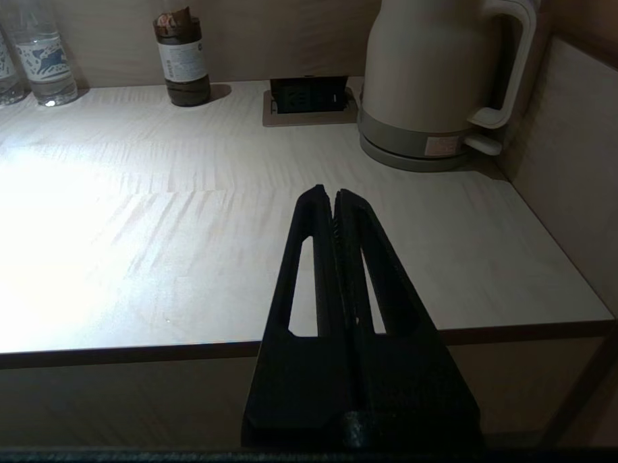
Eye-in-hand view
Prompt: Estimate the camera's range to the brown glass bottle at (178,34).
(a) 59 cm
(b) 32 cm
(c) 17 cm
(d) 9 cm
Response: (a)

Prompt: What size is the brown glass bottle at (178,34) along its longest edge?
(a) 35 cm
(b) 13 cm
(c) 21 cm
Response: (b)

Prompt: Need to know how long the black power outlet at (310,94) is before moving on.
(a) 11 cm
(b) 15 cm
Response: (a)

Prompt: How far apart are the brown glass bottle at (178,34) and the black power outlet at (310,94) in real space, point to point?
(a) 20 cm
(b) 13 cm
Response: (a)

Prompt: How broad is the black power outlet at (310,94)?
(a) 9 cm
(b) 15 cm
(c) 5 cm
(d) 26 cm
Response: (c)

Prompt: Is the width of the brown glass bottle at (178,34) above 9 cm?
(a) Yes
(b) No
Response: (b)

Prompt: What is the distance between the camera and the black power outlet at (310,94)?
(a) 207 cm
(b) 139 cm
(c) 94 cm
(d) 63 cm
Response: (d)

